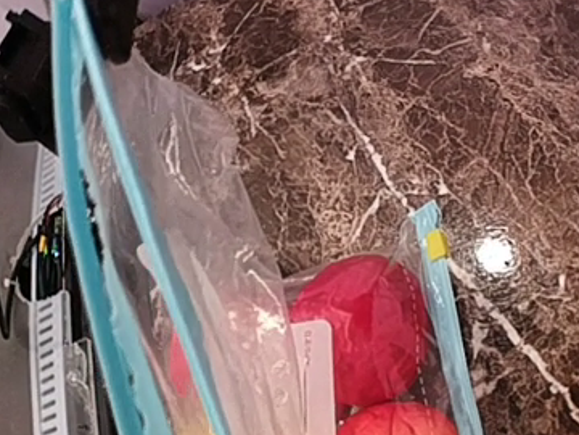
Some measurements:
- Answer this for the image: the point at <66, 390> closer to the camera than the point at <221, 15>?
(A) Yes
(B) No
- (A)
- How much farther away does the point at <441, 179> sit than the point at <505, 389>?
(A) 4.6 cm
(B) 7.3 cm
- (B)
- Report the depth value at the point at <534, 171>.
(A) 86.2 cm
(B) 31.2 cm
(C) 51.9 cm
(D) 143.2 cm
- (B)
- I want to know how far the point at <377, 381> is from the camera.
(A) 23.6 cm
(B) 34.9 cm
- (A)
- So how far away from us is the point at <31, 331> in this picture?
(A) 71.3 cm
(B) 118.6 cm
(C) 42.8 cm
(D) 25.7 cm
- (C)
